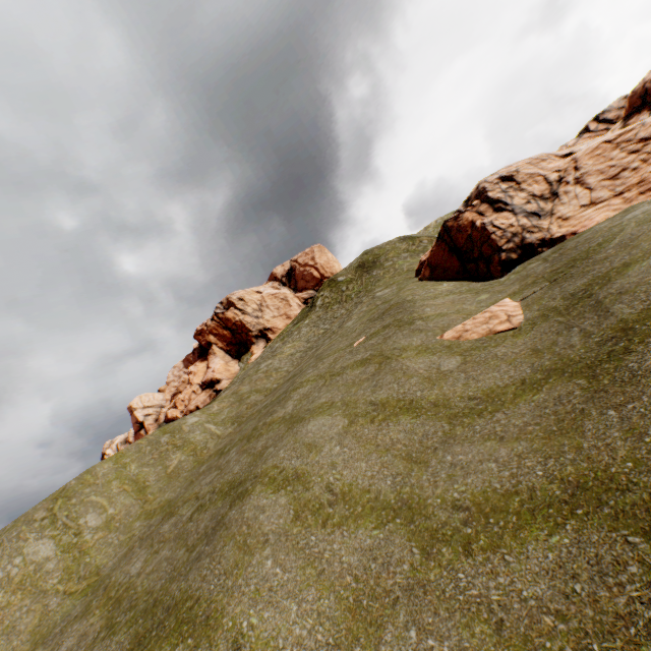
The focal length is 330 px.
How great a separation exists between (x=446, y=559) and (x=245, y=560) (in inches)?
166

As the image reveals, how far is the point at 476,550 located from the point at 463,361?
20.7 ft

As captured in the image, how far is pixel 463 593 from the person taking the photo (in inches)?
175

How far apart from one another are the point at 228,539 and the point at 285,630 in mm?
3091

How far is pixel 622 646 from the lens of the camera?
304 cm

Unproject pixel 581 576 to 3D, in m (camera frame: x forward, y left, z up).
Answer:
(3.73, -2.93, -2.87)

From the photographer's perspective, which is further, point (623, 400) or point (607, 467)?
point (623, 400)

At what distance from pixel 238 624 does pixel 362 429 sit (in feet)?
16.9

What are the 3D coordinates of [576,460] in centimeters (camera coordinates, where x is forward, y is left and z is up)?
(498, -383, -206)

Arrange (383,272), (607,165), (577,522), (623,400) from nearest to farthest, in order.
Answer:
(577,522) < (623,400) < (607,165) < (383,272)

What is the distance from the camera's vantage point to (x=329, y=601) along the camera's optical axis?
17.6ft

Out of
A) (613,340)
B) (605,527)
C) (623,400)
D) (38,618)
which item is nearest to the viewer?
(605,527)

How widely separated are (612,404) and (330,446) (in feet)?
21.4

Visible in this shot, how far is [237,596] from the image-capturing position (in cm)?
616

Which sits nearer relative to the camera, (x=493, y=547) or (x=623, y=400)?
(x=493, y=547)

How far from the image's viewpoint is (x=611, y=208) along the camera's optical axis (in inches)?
532

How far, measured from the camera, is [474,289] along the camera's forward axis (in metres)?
16.9

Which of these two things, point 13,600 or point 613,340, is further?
point 13,600

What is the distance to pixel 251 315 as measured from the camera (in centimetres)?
4975

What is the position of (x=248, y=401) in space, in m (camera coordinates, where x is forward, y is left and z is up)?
(24.14, 5.70, -5.62)

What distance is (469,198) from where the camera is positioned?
23312mm

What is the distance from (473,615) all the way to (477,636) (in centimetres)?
22

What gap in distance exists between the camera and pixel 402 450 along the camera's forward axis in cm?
809
